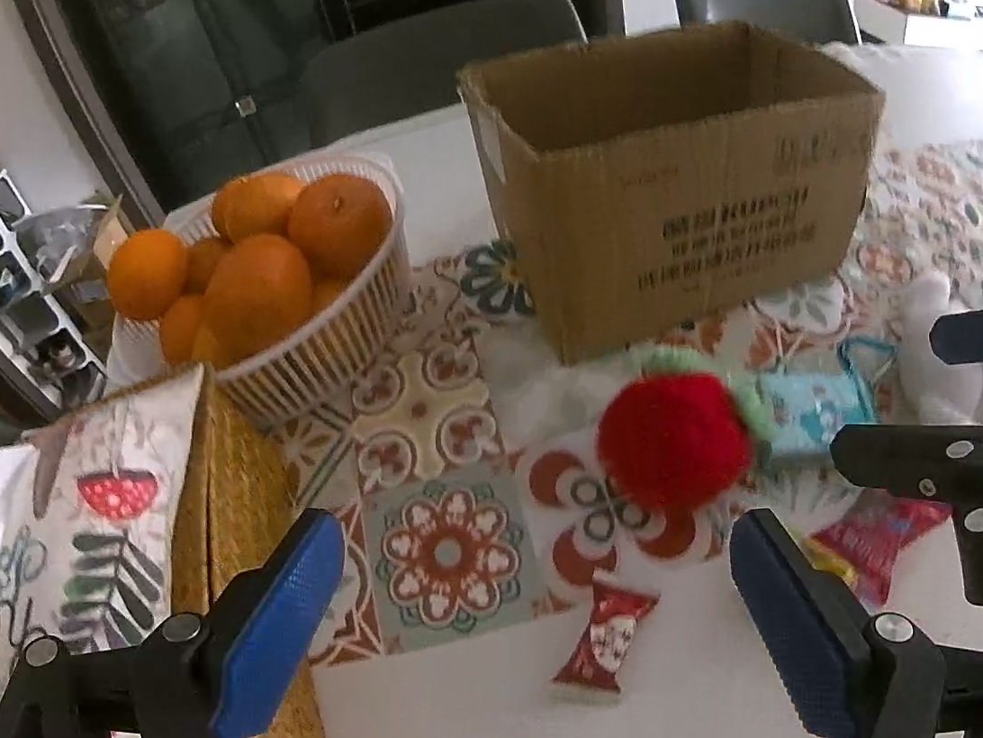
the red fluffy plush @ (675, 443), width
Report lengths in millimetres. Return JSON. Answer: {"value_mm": 66}
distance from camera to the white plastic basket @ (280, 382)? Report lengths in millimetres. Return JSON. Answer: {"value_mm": 310}
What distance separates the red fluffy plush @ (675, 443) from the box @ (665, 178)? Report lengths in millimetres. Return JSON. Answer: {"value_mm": 126}
